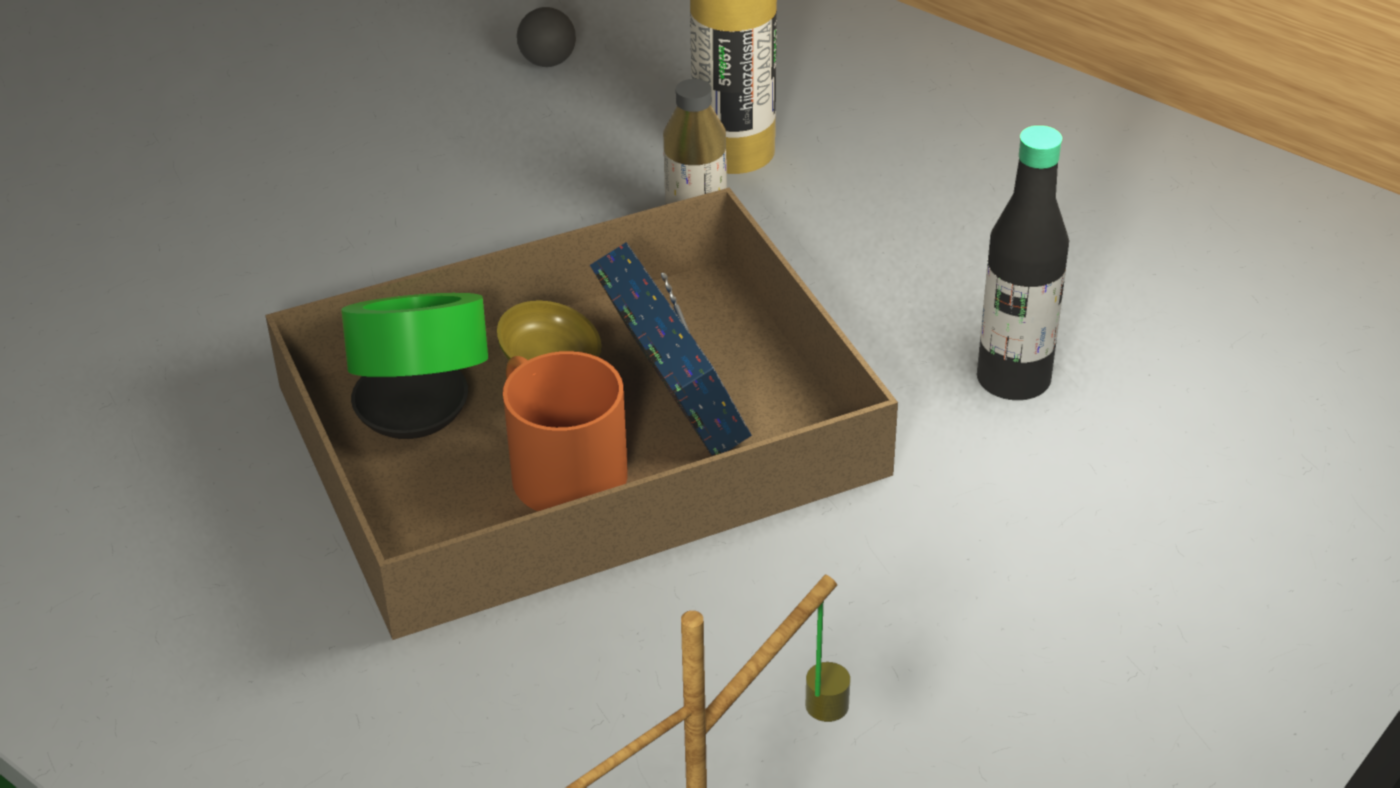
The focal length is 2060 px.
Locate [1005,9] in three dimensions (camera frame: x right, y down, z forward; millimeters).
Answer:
(298, -376, 2016)

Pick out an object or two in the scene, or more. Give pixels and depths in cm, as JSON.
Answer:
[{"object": "box", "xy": [671, 350], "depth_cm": 155.3}]

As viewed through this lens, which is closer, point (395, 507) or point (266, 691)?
point (266, 691)

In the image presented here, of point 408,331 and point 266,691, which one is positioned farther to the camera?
point 408,331

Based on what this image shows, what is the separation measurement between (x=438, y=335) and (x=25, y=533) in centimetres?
34.2

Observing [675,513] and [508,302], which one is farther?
[508,302]

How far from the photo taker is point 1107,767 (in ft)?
4.48

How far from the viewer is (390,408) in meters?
1.63

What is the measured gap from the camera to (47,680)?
4.711 feet

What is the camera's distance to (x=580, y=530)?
147.0 cm

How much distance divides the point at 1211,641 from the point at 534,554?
48.0cm

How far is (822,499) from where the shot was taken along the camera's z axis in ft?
5.12

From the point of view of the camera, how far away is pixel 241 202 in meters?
1.86

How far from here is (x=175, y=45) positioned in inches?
80.99

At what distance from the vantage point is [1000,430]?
1.61 metres

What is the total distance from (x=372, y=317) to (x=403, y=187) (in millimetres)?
348

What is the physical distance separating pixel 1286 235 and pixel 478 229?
0.71 metres

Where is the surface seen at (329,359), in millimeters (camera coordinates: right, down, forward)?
(-299, -28, 1664)
